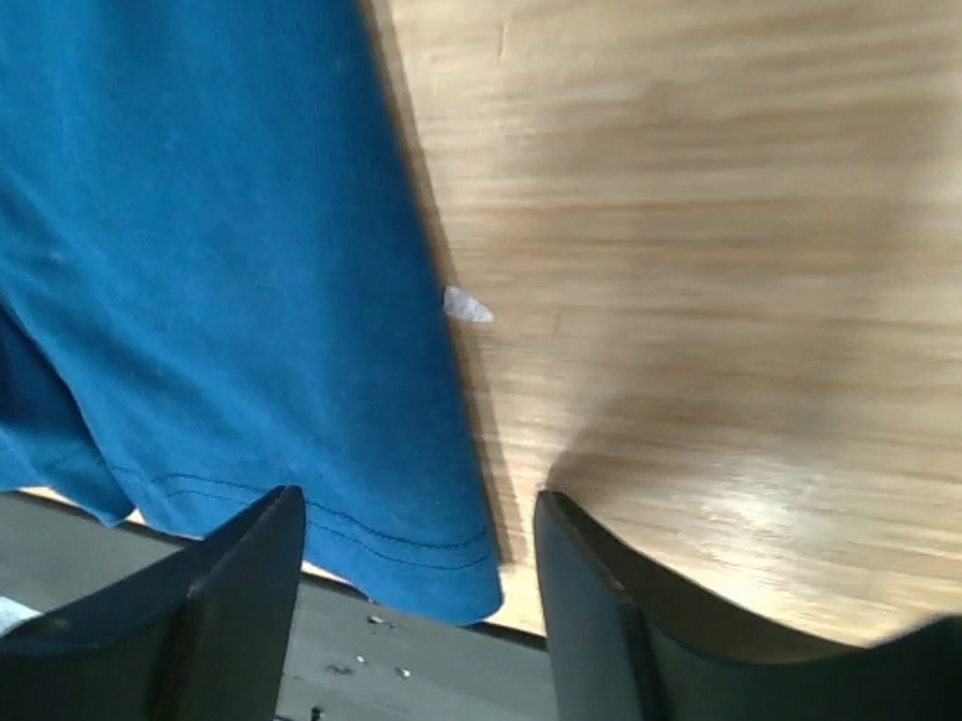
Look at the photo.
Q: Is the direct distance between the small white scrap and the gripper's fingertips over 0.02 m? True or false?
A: True
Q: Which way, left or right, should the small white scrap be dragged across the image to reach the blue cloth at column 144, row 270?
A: Left
